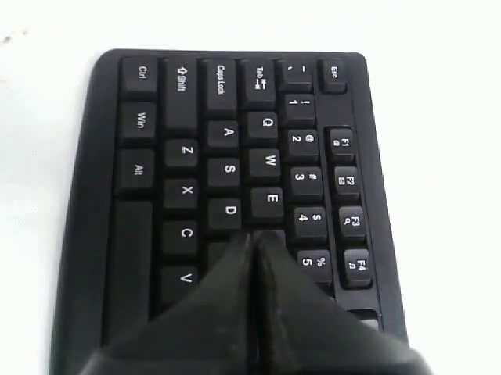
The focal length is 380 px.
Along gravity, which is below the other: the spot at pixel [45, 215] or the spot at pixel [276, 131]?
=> the spot at pixel [45, 215]
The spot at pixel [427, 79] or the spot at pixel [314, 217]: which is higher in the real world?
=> the spot at pixel [314, 217]
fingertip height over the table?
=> 6.4 cm
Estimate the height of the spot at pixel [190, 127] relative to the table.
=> 2.0 cm
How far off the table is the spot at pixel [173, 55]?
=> 1.8 cm
